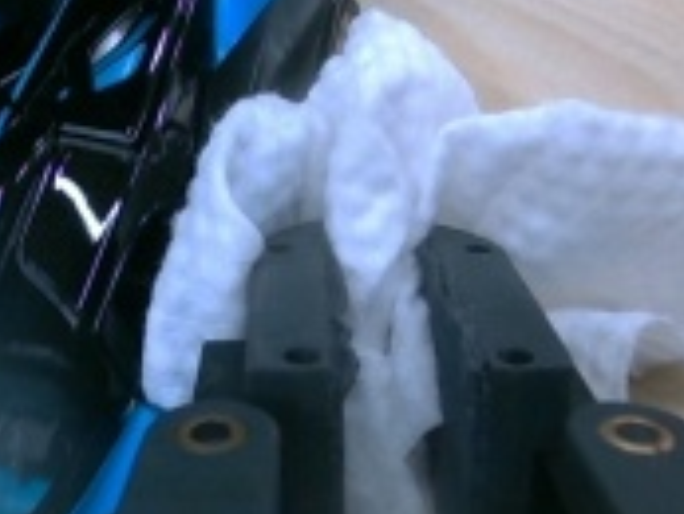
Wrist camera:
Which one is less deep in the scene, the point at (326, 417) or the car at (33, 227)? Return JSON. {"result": "point at (326, 417)"}
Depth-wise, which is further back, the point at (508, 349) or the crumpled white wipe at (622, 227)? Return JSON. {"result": "crumpled white wipe at (622, 227)"}
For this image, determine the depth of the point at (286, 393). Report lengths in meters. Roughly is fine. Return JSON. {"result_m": 0.07}
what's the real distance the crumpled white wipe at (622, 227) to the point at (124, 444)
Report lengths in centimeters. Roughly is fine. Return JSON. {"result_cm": 5}
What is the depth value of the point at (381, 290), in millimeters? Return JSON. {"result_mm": 84}
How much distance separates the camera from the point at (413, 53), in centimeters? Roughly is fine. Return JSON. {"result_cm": 9}
